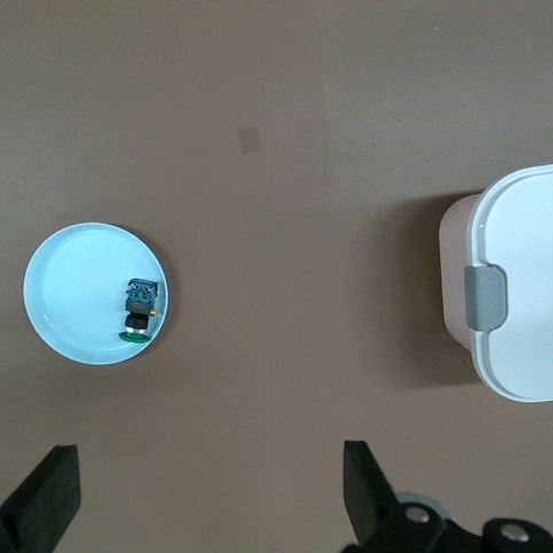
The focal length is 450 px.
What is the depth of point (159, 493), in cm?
62.9
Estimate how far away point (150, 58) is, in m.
0.54
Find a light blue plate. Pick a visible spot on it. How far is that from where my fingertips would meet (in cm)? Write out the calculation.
Where the fingertips would meet: pixel (214, 450), depth ~ 16.4 cm
Light blue plate: pixel (81, 271), depth ~ 58.0 cm
Forward = object depth - fingertip depth = 58.0 - 16.4 = 41.6 cm
Right of the fingertips ~ -19.9 cm
Down from the fingertips ~ -7.6 cm
Distance = sqrt(forward**2 + right**2 + down**2) = sqrt(41.6**2 + (-19.9)**2 + (-7.6)**2) = 46.7 cm
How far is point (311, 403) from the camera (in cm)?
60.9
